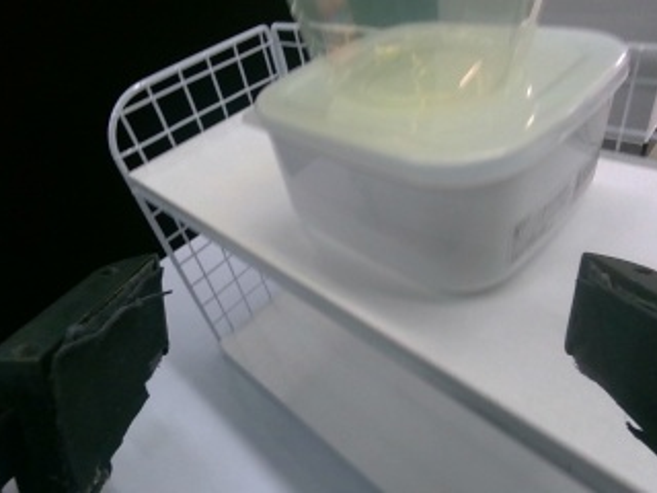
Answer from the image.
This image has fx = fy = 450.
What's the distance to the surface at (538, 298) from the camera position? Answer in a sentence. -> It's about 162 millimeters away.
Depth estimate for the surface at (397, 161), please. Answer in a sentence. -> It's roughly 136 millimeters from the lens.
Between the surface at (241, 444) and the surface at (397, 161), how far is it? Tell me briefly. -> 307 millimeters or so.
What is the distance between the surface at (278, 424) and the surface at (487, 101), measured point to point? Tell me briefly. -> Close to 307 millimeters.
